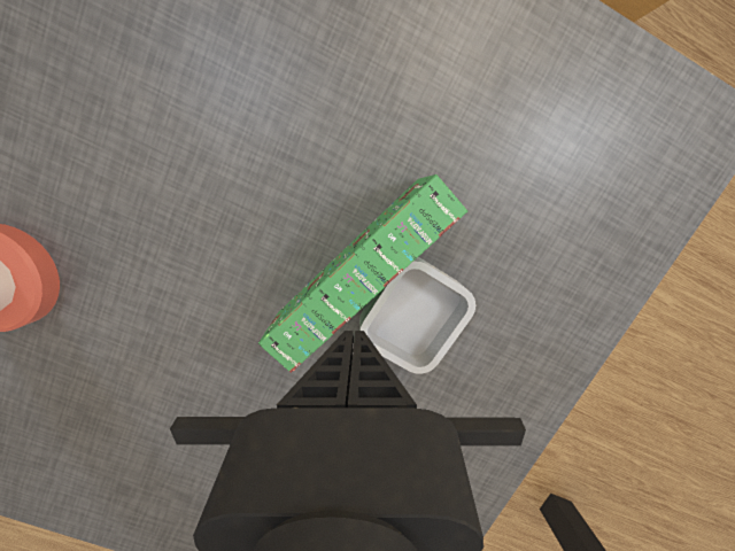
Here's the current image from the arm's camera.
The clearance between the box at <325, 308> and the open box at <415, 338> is 0.6 centimetres.
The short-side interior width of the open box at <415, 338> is 6.4 centimetres.
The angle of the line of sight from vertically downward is 14°.
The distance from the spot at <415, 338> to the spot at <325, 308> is 11.0 centimetres.
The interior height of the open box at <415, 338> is 2.3 centimetres.
